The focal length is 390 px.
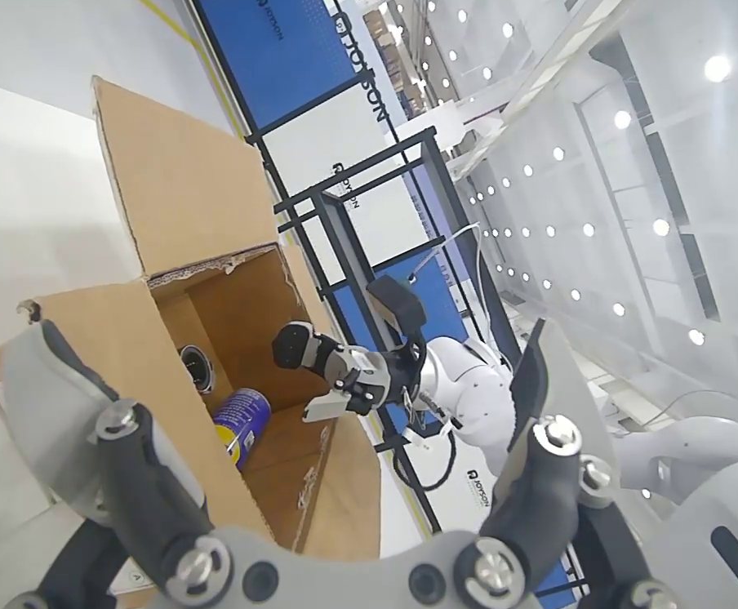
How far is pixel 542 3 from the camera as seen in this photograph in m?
4.18

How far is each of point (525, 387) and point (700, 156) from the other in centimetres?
536.1

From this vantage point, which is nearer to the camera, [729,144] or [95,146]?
[95,146]

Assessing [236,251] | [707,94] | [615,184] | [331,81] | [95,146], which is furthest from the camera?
[615,184]

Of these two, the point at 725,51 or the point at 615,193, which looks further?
the point at 615,193

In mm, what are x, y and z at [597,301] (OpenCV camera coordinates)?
(3462, -44, 6050)

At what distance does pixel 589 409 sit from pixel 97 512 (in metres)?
0.11

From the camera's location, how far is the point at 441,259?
3228 millimetres

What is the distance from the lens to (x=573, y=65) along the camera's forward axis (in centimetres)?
456.6

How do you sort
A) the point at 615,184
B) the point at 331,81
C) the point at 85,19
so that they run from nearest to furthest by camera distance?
the point at 85,19
the point at 331,81
the point at 615,184

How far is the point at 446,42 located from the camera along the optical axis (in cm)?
582.4

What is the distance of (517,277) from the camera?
6.70m

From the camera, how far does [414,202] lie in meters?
3.14

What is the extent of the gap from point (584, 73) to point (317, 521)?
18.683 ft

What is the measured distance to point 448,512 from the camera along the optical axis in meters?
3.29

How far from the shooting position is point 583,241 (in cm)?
578.1

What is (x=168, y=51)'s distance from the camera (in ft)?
8.09

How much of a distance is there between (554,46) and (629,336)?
408.6 cm

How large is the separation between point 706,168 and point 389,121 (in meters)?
3.42

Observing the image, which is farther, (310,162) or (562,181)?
(562,181)

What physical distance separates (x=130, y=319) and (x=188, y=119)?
187mm

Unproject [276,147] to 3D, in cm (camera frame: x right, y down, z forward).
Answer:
(-77.6, -131.7, 322.8)

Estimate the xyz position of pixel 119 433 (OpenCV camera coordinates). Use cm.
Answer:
(-5.0, 2.6, 7.4)
